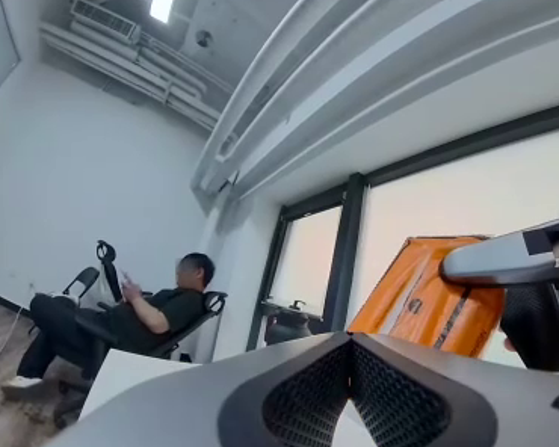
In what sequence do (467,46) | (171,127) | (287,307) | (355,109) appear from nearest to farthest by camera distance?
(467,46)
(355,109)
(287,307)
(171,127)

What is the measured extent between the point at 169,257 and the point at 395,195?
8.217 ft

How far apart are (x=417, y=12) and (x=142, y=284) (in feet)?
10.20

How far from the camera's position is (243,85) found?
3.867 feet

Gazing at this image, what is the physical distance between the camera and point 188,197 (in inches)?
112.21

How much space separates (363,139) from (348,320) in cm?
92.2

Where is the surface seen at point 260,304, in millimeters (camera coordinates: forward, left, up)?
(1884, 172, -666)

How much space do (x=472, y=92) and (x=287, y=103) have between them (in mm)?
926

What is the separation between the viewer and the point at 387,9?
571 millimetres

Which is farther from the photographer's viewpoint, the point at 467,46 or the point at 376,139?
the point at 376,139

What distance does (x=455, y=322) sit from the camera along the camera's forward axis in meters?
0.12

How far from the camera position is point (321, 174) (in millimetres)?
1430

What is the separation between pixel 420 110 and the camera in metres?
0.72

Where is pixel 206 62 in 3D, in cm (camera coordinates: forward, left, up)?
(250.8, 99.1, 191.8)

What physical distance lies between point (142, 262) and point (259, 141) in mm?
1920

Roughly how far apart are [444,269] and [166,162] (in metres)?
3.13

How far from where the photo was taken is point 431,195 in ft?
2.94

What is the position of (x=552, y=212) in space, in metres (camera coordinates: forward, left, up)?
(0.411, -0.887, 0.035)

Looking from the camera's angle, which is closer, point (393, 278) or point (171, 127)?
point (393, 278)

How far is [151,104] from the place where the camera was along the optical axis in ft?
8.93

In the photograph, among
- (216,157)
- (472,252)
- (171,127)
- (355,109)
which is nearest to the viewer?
(472,252)

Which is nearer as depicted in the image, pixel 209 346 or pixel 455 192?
pixel 455 192

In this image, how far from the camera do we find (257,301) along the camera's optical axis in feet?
6.25
